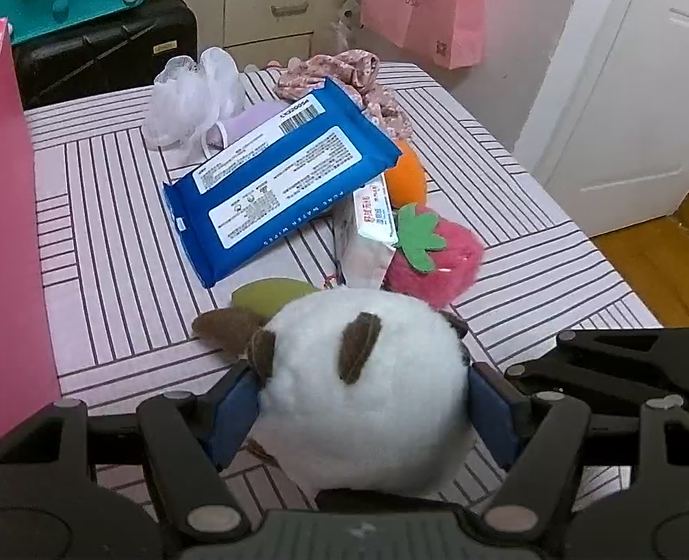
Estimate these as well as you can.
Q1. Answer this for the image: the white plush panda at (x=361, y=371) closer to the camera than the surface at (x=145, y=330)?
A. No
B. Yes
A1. B.

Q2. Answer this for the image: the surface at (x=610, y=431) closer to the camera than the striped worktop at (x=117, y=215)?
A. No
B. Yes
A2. B.

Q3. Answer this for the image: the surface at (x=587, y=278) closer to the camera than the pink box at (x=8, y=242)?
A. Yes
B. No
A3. B.

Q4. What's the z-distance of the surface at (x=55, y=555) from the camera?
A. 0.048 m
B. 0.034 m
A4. A.

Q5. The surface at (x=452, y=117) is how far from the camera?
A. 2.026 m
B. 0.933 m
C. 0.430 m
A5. C.

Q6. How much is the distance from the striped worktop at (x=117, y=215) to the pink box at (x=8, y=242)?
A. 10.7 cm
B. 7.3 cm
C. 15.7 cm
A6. A.

